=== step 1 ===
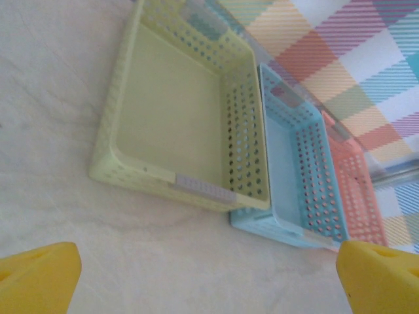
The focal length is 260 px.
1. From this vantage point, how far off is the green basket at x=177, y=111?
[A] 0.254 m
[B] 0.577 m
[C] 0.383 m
[C]
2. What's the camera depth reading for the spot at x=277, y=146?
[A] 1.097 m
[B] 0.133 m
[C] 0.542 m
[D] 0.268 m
[C]
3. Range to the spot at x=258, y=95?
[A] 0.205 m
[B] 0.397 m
[B]
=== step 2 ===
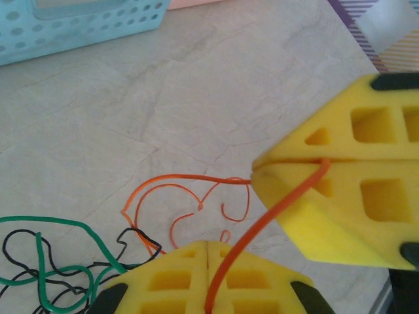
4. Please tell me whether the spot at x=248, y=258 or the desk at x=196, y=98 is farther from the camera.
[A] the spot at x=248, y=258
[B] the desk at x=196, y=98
[B]
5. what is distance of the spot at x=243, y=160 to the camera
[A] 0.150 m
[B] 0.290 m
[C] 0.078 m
[B]
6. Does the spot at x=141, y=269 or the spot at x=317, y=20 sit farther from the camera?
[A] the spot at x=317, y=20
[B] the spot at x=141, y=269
[A]
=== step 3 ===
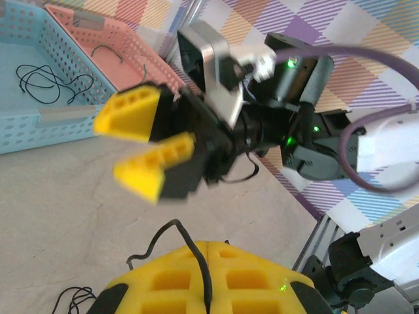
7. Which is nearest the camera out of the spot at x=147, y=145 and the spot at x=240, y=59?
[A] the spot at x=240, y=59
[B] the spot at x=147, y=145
[A]
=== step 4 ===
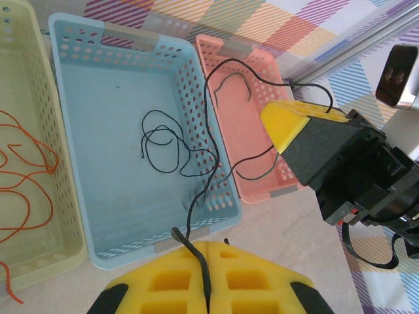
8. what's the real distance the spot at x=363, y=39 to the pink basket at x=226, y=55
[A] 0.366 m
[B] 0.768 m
[A]
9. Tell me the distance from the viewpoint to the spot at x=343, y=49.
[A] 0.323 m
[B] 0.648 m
[B]
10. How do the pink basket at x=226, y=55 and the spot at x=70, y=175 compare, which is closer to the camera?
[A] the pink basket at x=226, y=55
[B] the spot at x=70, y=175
[B]
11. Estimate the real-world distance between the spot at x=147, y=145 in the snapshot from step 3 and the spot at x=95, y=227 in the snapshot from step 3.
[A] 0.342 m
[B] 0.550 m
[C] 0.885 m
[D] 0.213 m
[D]
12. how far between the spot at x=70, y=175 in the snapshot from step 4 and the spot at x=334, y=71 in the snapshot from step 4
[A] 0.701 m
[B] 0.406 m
[A]
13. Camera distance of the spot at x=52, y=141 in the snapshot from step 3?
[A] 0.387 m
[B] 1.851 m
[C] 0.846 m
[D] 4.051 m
[A]
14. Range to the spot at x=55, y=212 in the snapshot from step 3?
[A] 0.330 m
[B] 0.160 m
[A]
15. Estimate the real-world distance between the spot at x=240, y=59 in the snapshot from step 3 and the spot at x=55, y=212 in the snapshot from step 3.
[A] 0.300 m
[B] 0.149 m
[A]
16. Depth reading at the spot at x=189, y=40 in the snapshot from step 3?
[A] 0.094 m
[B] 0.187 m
[B]
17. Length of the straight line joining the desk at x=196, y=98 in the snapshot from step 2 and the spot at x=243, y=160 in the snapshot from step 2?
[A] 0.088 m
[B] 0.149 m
[A]
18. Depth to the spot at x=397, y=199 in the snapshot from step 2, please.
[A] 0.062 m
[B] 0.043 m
[A]
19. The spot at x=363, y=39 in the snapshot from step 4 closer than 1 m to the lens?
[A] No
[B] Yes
[B]
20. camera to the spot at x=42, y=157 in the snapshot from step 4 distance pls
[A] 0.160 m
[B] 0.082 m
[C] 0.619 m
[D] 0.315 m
[D]
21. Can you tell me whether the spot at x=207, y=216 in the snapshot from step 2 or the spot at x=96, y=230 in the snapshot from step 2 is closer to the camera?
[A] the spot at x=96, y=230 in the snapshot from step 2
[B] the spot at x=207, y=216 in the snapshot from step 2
[A]
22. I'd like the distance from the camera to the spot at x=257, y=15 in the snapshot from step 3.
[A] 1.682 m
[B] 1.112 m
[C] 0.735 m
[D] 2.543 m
[C]
